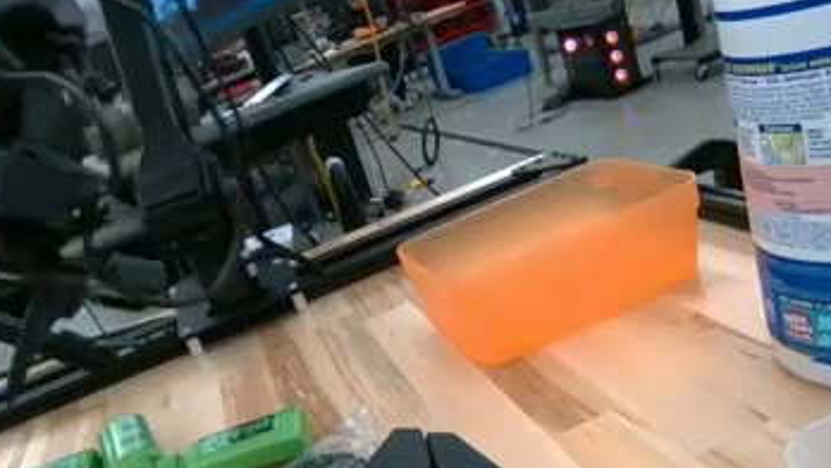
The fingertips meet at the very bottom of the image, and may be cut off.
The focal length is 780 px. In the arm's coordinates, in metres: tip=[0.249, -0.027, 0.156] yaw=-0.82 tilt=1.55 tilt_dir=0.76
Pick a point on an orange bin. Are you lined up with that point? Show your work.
Orange bin: pixel (576, 247)
Spot straight below the gripper: below the picture
Error right in the picture ≈ 0.095 m
Error up in the picture ≈ 0.363 m
Picture right, in the arm's axes = (cos(yaw), sin(yaw)) = (cos(-0.82), sin(-0.82)) = (0.682, -0.731)
Picture up, in the arm's axes = (-sin(yaw), cos(yaw)) = (0.731, 0.682)
Move = error right × picture right + error up × picture up = 0.095 × (0.682, -0.731) + 0.363 × (0.731, 0.682) = (0.330, 0.178) m
Target = tip + move = (0.249, -0.027) + (0.330, 0.178) = (0.579, 0.151) m
Length of the move = √(0.330² + 0.178²) = 0.375 m
Lined up (within 0.02 m)? 0.375 ≥ 0.02, so no
